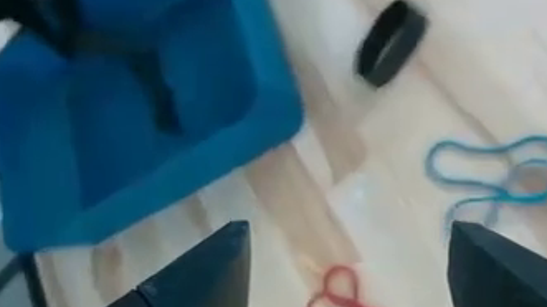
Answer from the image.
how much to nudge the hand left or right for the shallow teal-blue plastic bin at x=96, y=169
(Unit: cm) From here, 19.5 cm left.
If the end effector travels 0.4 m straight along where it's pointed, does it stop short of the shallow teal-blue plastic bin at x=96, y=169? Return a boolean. false
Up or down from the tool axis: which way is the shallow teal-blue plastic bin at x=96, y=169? Move the gripper down.
